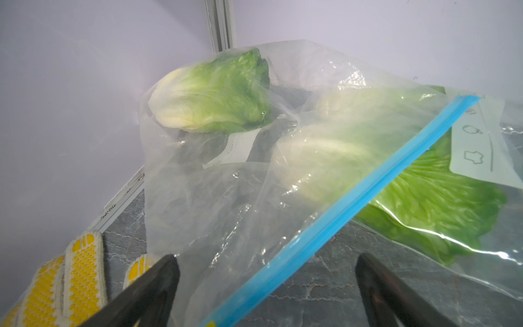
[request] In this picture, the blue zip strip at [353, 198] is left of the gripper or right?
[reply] From what I can see, right.
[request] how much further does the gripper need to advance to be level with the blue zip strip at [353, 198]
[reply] About 2.6 cm along the axis.
